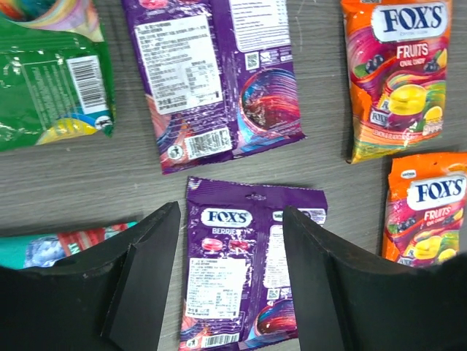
### Shove the pink-purple packet seen at (214, 58) toward the green packet seen at (57, 80): does it go left or right in this picture?
a. right
b. left
b. left

### Would a leftward swipe starting at the pink-purple packet seen at (214, 58), as seen by the camera, head toward the orange packet seen at (396, 38)?
a. no
b. yes
a. no

### Suppose the frame gets spun around a half turn. Would the green packet seen at (57, 80) then be to the right or left of the orange packet seen at (396, 38)?
a. right
b. left
a. right

